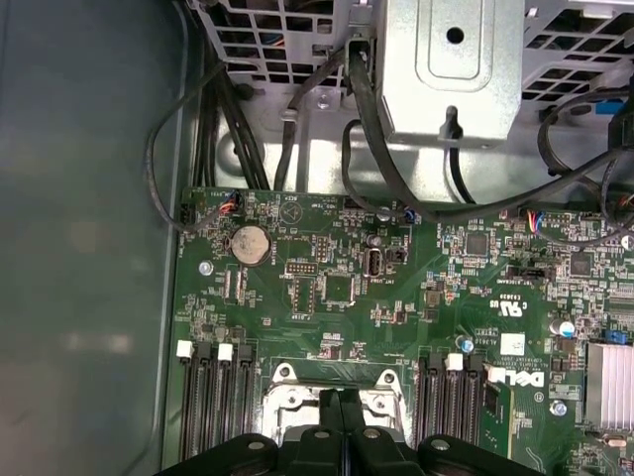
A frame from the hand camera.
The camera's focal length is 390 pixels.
(1) From this vantage point, how far off is the spot at 80,302? Answer in a sentence.
Solution: It's about 13.2 centimetres away.
(2) Let me know whether the metal drive cage at 455,70 is farther from the camera than 30 centimetres.
Solution: no
(3) When you look at this photo, can you tell me which of the two, the spot at 80,242 or the spot at 581,262, is positioned farther away from the camera that took it? Answer in a sentence.
Solution: The spot at 581,262 lies farther out.
(4) For this image, determine the depth of the spot at 475,336. Tell me briefly.
Solution: About 21.2 centimetres.
(5) Pick the farther one: the spot at 445,153 or the spot at 156,68. Tell me briefly.
Solution: The spot at 445,153.
(6) From where this photo was taken, how far away is the spot at 88,378? Answer in a sentence.
Solution: The spot at 88,378 sits about 14.0 centimetres away.
(7) Could you work out the distance between the spot at 475,336 and the metal drive cage at 455,70? Tell me briefly.
Solution: 14.0 centimetres or so.
